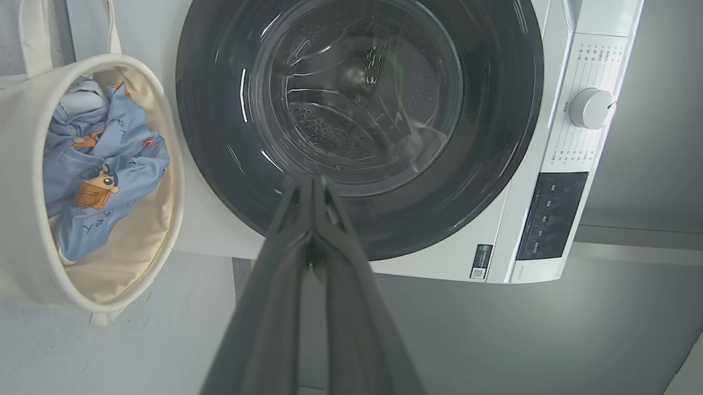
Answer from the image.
[request] If this photo were flipped top-to-bottom, would the round white dial be to the left or right of the handle?
[reply] right
[request] If the photo were cut along a vertical line running between the handle and the round white dial, which piece would hold the handle, the right or left one?
[reply] left
[request] Printing this photo line by line beginning at the top, would the round white dial start printing earlier than the handle?
[reply] no
